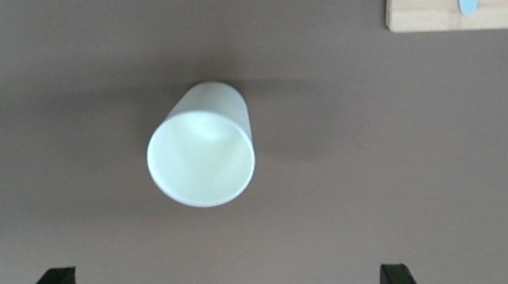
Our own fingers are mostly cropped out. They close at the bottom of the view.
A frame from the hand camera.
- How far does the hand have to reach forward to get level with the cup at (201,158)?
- 24.4cm
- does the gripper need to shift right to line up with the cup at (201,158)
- No
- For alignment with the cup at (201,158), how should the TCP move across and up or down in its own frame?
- 3.5cm left, then 2.5cm down
